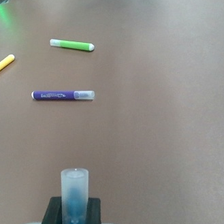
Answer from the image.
Range to the point at (162, 75)? Answer in millimetres. Use a full sentence. The distance from the camera to the point at (162, 75) comes out to 468 mm.
How do the blue marker located at (76, 193) and the point at (208, 178) compare, which is closer to the camera? Use a full sentence. Of the blue marker located at (76, 193) and the point at (208, 178), the shallower in depth is the blue marker located at (76, 193).
Quick one: depth of the point at (203, 58)? Answer in millimetres. Use a full sentence. The distance from the camera to the point at (203, 58) is 471 mm.
Estimate how far the point at (203, 58) lies from the blue marker located at (76, 193) in the physical scene. Answer in millimetres. Use a full sentence. The straight-line distance between the blue marker located at (76, 193) and the point at (203, 58) is 399 mm.
If I'm looking through this camera, how far away is the point at (115, 144)? Answer in millimetres. Use a full sentence. The depth of the point at (115, 144) is 388 mm.
Is the point at (108, 130) nearer the camera than the point at (153, 67) is? Yes
I'd like the distance from the camera to the point at (142, 134). Answer in millimetres. Use a full sentence. The camera sees the point at (142, 134) at a depth of 389 mm.
How much is the distance from the point at (208, 178) to the point at (142, 134)? Answer in millimetres. Use a full sentence. The distance separating the point at (208, 178) and the point at (142, 134) is roughly 111 mm.
